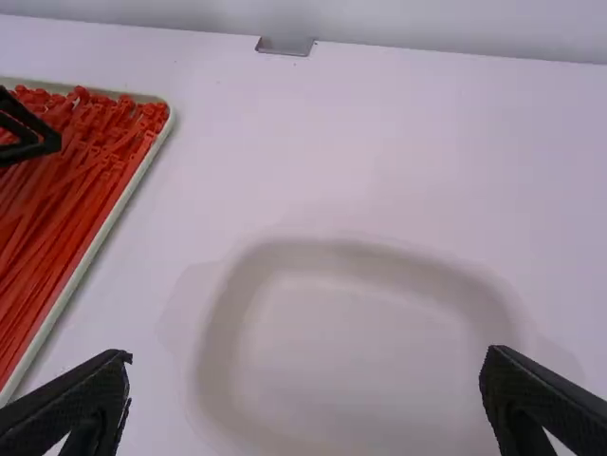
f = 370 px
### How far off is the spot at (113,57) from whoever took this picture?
44.2cm

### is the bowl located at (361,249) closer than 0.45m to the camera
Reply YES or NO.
YES

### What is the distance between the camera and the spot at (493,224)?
28.7cm

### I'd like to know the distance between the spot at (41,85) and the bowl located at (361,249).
40.6cm

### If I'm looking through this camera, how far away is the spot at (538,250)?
27.3cm

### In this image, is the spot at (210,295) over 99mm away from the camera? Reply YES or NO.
YES

